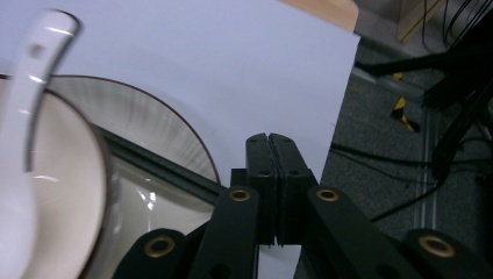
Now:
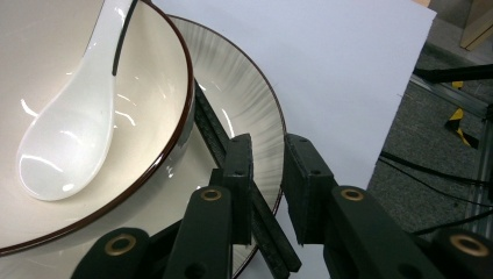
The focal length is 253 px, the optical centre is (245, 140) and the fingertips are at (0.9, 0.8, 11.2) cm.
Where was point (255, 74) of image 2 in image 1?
[189, 133]
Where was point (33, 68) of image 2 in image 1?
out of view
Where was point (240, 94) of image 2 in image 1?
[179, 149]
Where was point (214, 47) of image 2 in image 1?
[145, 106]
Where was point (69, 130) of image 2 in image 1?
out of view
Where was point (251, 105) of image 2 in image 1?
[193, 157]
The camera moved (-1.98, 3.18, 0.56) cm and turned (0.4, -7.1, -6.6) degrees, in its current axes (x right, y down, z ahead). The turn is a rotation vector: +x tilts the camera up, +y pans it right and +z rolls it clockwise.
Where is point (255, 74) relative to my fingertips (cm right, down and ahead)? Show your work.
In image 1: (189, 133)
Lens distortion: small
Without the rotation = (189, 133) rotated by (-0.4, 7.1, 6.6) degrees = (222, 130)
Parallax in y = 130 - 74 = 56 px
Pixels from centre = 130 - 140 = -10 px
Depth = (focal length * move down - pixels from centre * move ahead) / parallax = (253 * 3.18 - (-10) * 0.56) / 56 = (804.54 - (-5.6)) / 56 = 810.14 / 56 = 14.5 cm
Right of the camera = (x - centre x) * depth / focal length = (255 - 245) * 14.5 / 253 = 0.6 cm
Down from the camera = (y - centre y) * depth / focal length = (74 - 140) * 14.5 / 253 = -3.8 cm
Offset = (right, down, depth) - fingertips = (0.6, -3.8, 14.5) - (0.9, 0.8, 11.2) = (-0.3, -4.6, 3.3) cm
Between the fingers? no
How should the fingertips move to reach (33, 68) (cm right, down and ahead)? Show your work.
In image 1: out of view, so can't triangulate
Depth ≈ 12.1 cm
Right of the camera ≈ -10.3 cm
Down from the camera ≈ -3.5 cm
Offset = (right, down, depth) - fingertips = (-10.3, -3.5, 12.1) - (0.9, 0.8, 11.2) = (-11.2, -4.3, 0.9) cm
Between the fingers? no
